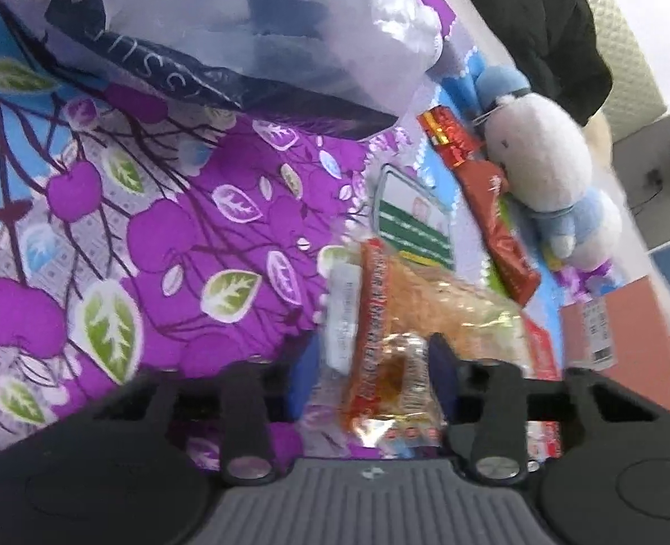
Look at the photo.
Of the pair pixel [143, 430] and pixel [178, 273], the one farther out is pixel [178, 273].
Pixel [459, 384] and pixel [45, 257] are 11.3 centimeters apart.
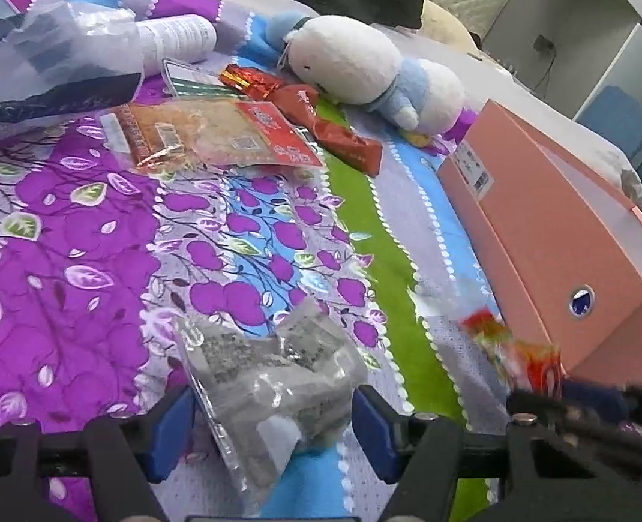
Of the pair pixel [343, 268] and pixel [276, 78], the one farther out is pixel [276, 78].
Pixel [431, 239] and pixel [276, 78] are 25.4 centimeters apart.
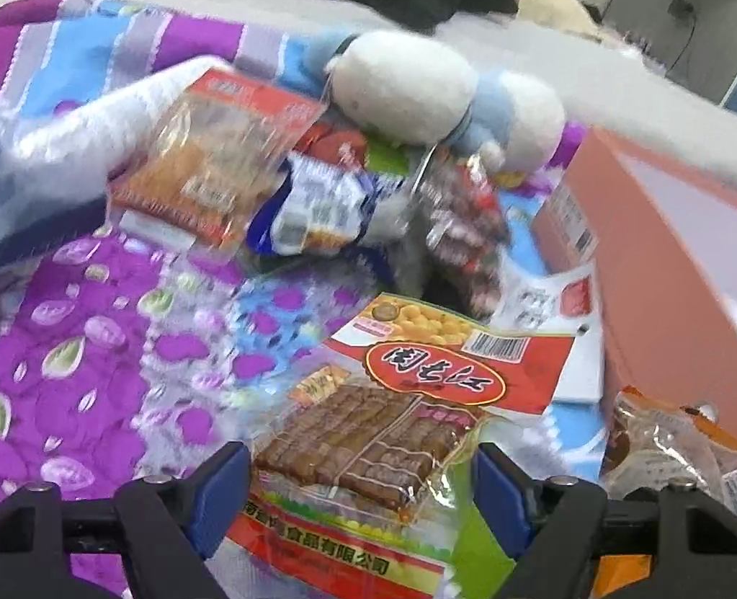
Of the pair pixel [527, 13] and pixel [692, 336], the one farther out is pixel [527, 13].
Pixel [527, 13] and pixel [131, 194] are 107.3 centimeters apart.
